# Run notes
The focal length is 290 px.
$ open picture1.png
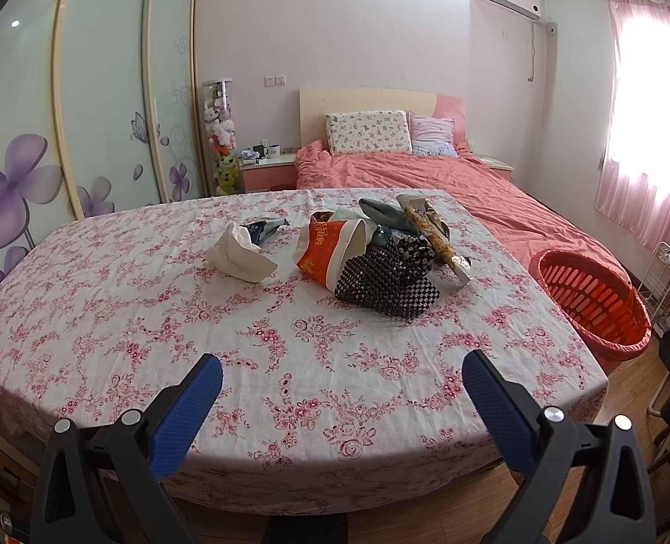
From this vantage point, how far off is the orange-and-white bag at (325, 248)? 34.9 centimetres.
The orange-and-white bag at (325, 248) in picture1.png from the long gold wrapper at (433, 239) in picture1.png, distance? 13.6 centimetres.
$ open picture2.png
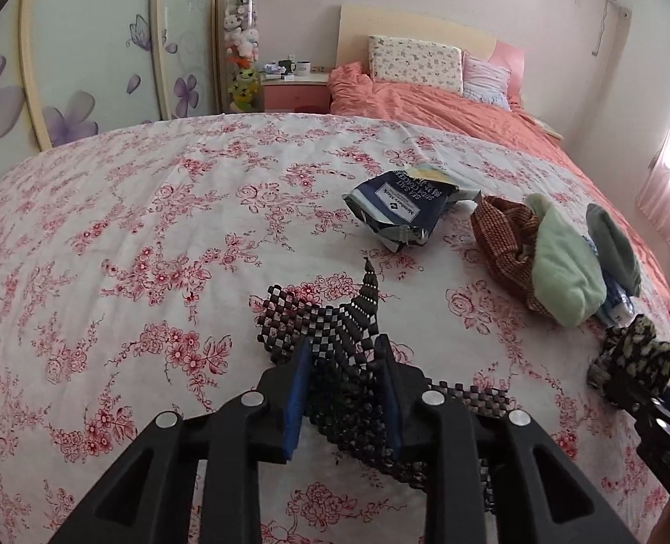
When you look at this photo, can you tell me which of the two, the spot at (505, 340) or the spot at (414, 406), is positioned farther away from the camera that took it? The spot at (505, 340).
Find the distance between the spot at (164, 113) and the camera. 114.8 centimetres.
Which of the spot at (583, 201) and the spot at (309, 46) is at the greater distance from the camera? The spot at (309, 46).
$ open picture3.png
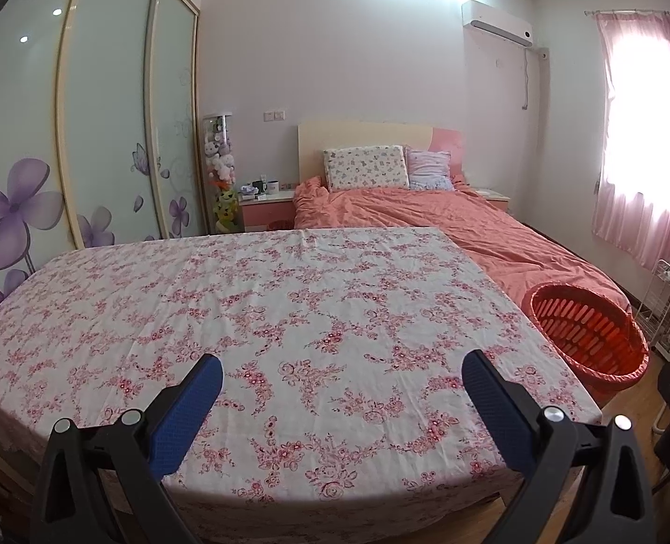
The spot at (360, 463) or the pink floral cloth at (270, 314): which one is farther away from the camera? The pink floral cloth at (270, 314).
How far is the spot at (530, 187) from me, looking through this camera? 274.2 centimetres.
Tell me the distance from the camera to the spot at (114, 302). 39.8 centimetres.
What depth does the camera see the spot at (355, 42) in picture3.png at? 193.5 centimetres.
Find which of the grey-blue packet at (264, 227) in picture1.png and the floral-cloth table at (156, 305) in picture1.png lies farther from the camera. The grey-blue packet.
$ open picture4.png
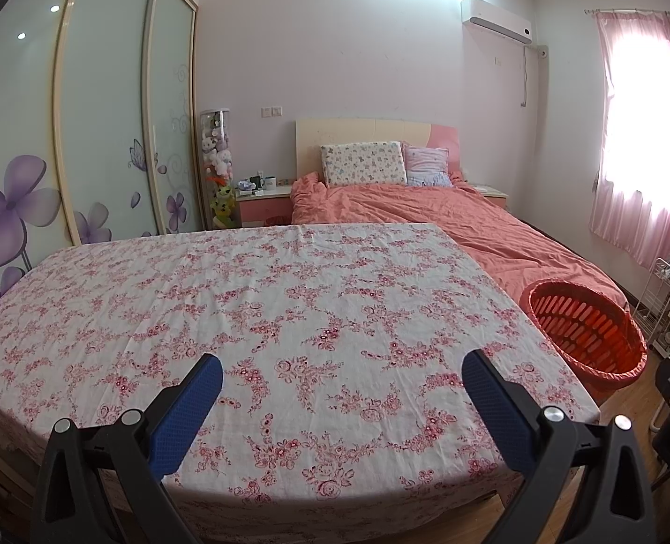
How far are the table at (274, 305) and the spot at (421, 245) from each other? 33.6 centimetres.
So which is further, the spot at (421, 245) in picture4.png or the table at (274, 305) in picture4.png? The spot at (421, 245) in picture4.png.
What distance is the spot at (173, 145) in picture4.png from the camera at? 173.0 centimetres.
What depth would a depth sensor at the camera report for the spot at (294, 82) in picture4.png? 204.8 centimetres.
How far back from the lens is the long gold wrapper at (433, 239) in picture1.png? 34.9 centimetres.
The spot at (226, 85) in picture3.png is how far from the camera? 197.5 centimetres.
